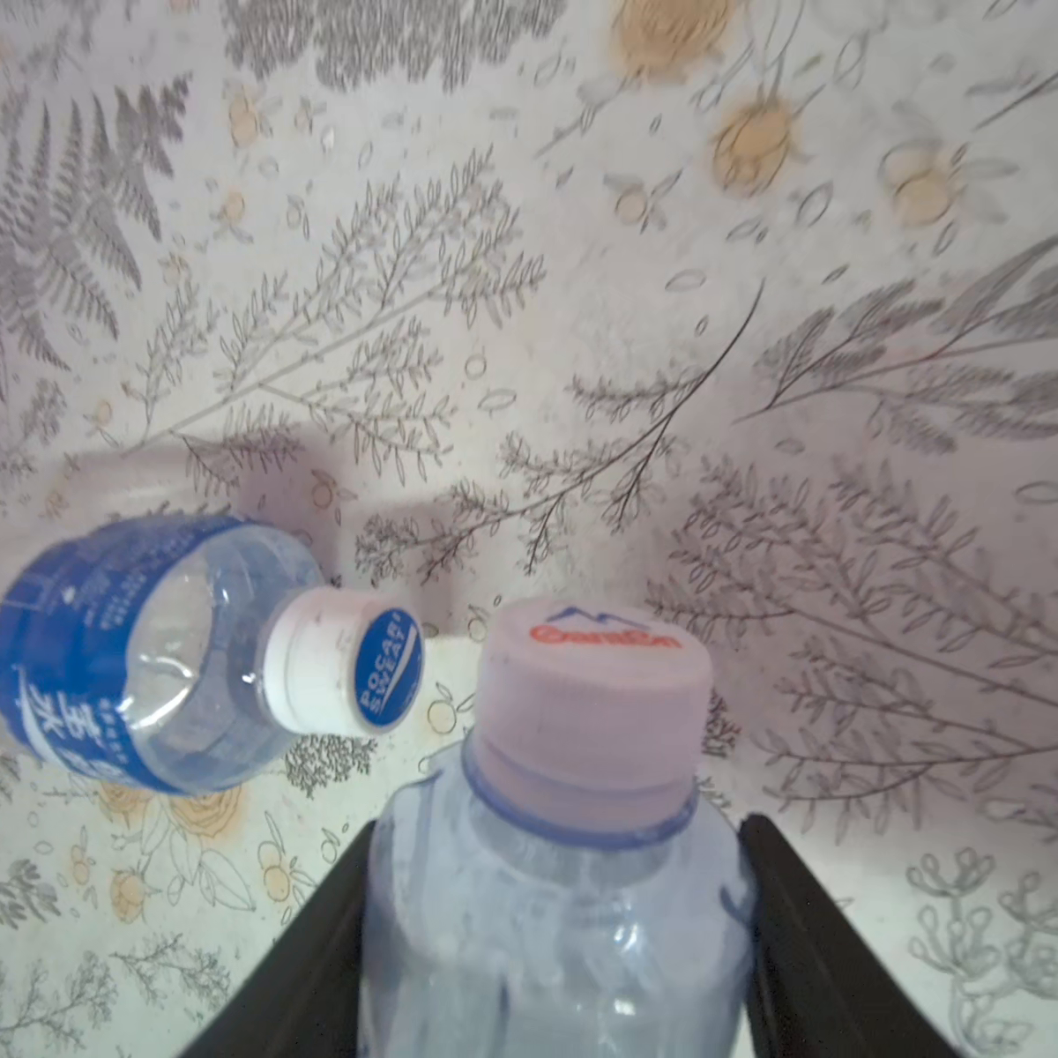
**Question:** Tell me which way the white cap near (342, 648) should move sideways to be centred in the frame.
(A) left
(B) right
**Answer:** (B)

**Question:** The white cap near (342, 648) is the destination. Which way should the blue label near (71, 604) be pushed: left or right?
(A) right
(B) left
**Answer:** (A)

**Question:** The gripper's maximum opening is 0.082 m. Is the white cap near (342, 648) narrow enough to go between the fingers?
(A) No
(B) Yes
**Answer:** (B)

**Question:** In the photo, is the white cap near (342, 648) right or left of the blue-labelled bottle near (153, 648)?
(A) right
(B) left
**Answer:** (A)

